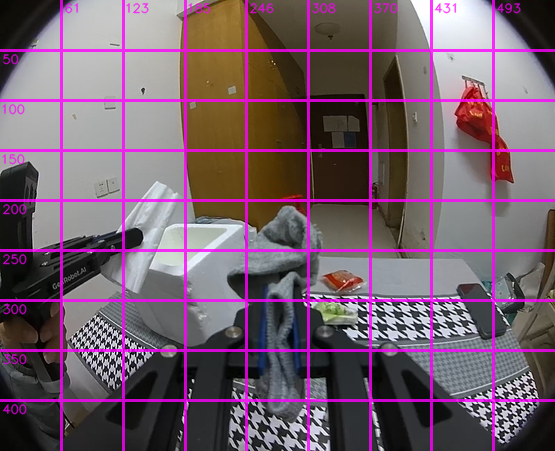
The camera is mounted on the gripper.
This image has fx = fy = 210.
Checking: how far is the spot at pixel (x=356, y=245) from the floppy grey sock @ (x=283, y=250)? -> around 233 centimeters
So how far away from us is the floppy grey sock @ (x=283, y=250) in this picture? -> around 13 centimeters
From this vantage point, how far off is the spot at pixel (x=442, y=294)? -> around 35 centimeters
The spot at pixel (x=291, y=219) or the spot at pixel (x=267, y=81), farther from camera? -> the spot at pixel (x=267, y=81)
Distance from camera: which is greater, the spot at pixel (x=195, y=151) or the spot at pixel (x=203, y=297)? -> the spot at pixel (x=195, y=151)
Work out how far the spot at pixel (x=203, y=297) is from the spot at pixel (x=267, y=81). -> around 199 centimeters
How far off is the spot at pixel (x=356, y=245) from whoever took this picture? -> around 228 centimeters
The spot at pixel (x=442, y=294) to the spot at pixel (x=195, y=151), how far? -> around 174 centimeters
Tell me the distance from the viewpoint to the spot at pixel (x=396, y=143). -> around 221 centimeters
